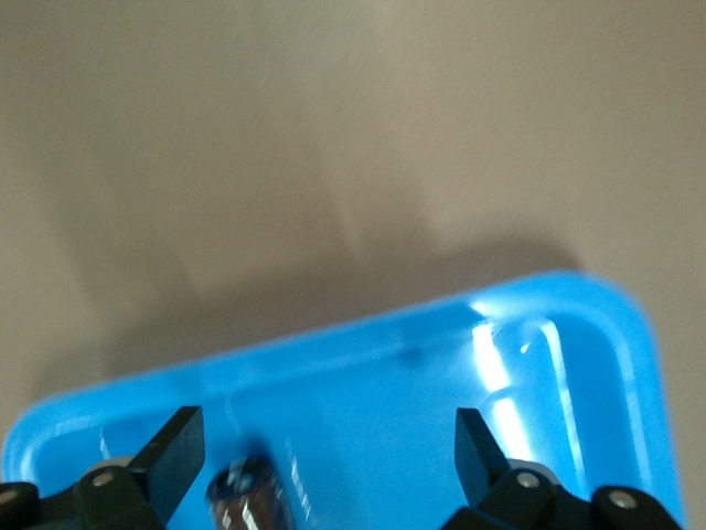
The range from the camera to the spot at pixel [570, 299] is 149 millimetres.
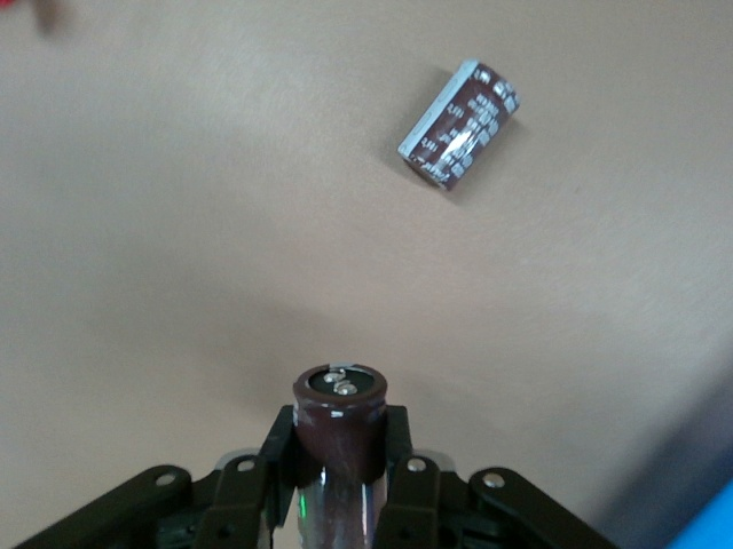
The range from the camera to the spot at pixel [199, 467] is 235 millimetres.
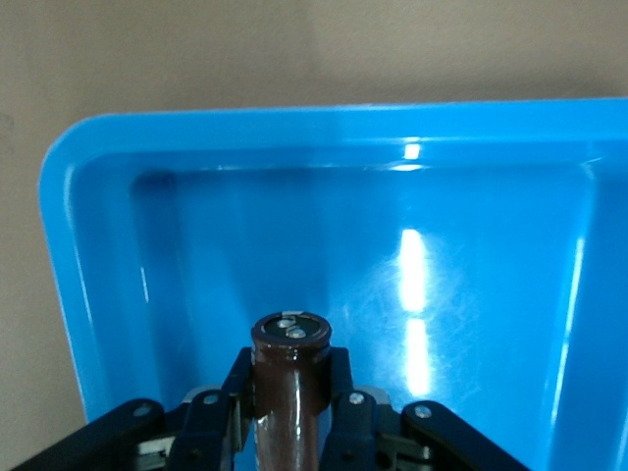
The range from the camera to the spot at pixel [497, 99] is 163 millimetres.
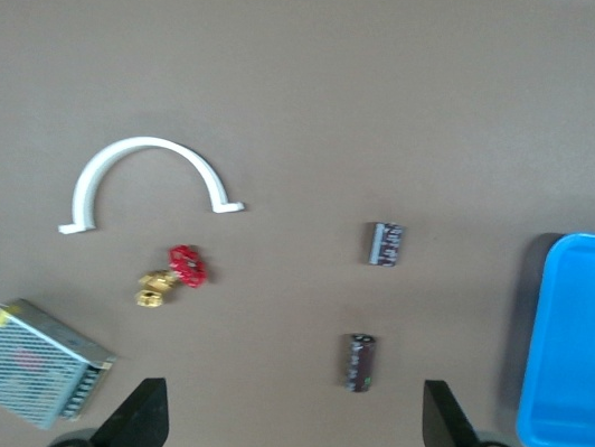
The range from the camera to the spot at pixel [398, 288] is 506 millimetres.
